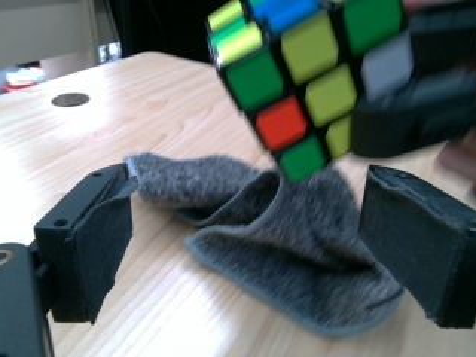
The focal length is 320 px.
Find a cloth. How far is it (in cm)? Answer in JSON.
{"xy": [301, 252], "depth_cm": 20.9}
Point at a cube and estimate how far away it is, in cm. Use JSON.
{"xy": [301, 73], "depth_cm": 9.5}
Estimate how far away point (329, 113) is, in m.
0.105
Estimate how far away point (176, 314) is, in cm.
19.4
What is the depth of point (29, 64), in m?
2.011
